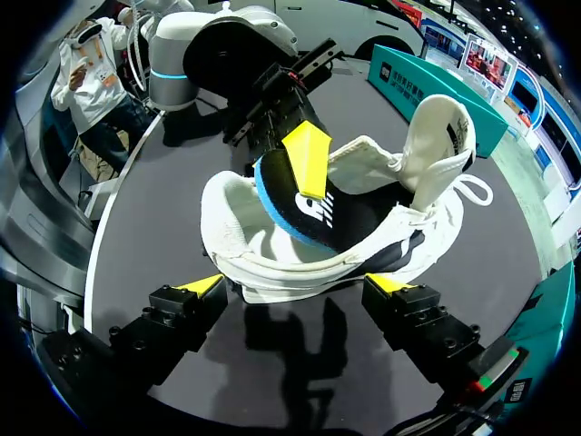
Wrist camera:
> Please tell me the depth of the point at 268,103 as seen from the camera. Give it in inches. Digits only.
5.1
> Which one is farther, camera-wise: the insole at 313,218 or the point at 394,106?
point at 394,106
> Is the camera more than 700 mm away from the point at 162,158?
No
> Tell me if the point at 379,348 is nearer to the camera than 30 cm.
Yes
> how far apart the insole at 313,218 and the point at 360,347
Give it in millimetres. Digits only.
149
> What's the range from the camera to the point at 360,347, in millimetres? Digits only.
146
